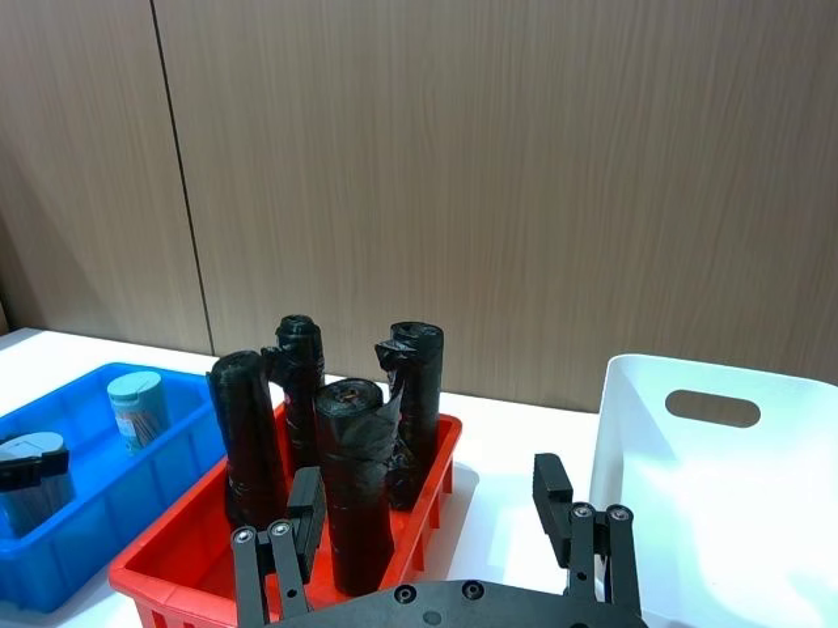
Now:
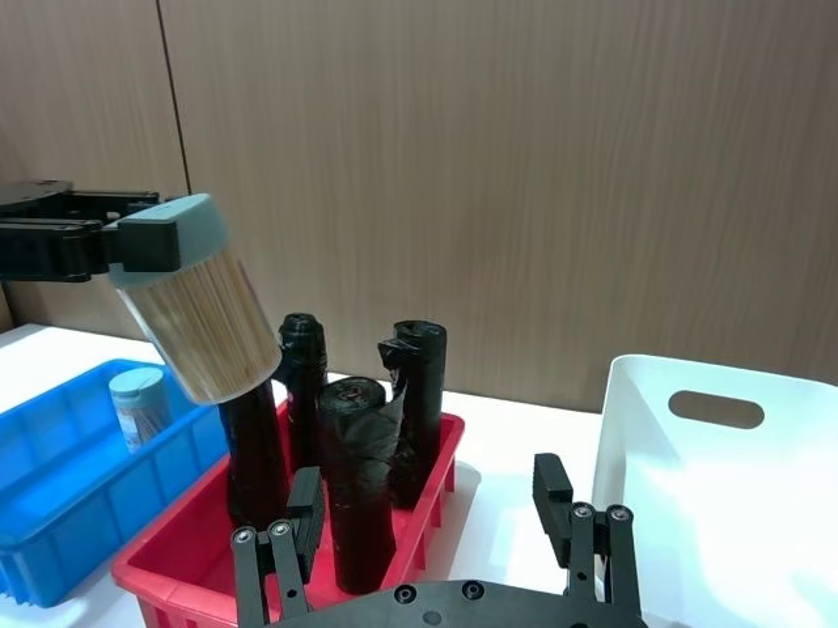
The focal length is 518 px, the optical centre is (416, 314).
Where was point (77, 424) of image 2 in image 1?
[76, 428]
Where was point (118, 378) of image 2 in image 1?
[116, 382]
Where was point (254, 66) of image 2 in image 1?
[250, 68]
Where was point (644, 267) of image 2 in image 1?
[640, 267]
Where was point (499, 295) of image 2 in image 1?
[496, 295]
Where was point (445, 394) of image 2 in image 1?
[443, 395]
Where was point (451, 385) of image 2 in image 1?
[448, 386]
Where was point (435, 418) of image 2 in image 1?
[432, 419]
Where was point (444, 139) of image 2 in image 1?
[440, 140]
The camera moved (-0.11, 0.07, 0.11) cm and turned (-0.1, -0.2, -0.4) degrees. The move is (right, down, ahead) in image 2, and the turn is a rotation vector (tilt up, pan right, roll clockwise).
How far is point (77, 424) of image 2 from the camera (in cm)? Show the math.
In image 1: (76, 428)
Lens distortion: small
With the camera's turn undone = (76, 428) rotated by (0.1, 0.2, 0.4) degrees = (78, 424)
Shift in x = 78 - 77 = 1 px, too small to triangulate
Depth by eye ~ 54.4 cm
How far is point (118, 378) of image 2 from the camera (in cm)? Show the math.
In image 1: (116, 382)
Lens distortion: small
With the camera's turn undone = (116, 382) rotated by (0.1, 0.2, 0.4) degrees = (118, 379)
Shift in y = 379 - 378 = 1 px, too small to triangulate
Depth by eye ~ 51.7 cm
